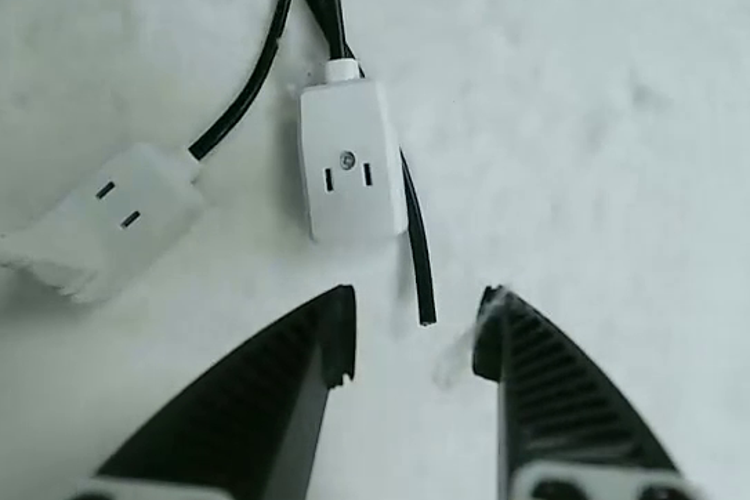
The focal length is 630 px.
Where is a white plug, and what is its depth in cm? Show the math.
Pixel: (351, 162)
Edges: (338, 61), (360, 239)
Size in the image = √((360 − 338)² + (239 − 61)²) = 179 px
True size ≈ 5.4 cm
Depth = focal length × true size ÷ size in the image = 630 × 5.4 ÷ 179 = 19.0 cm
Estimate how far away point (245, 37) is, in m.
0.210
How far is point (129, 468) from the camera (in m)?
0.080
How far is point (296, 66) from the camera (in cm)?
20.9
